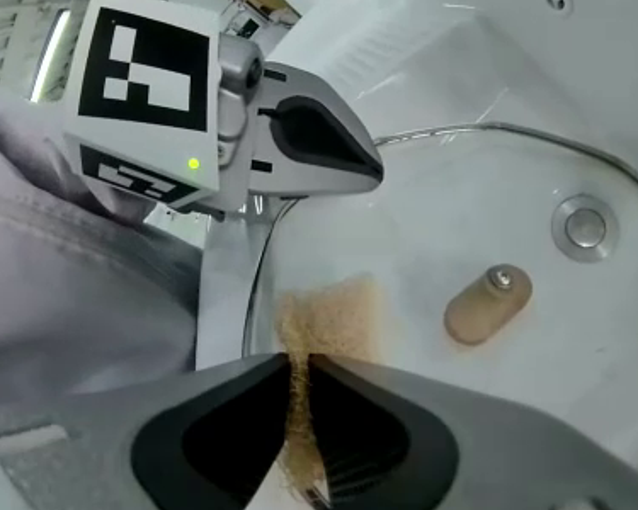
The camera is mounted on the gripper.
<question>the point at (x=436, y=277) vs the point at (x=128, y=155), which is further away</question>
<answer>point at (x=436, y=277)</answer>
<question>the point at (x=494, y=126) vs the point at (x=523, y=368), which is further away</question>
<answer>point at (x=494, y=126)</answer>
<question>the point at (x=410, y=62) vs the point at (x=320, y=182), which is further away</question>
<answer>point at (x=410, y=62)</answer>
<question>So how far away from us is the point at (x=182, y=160) in this picture? Answer in centimeters. Leave out the unit.</question>
<answer>8.7</answer>
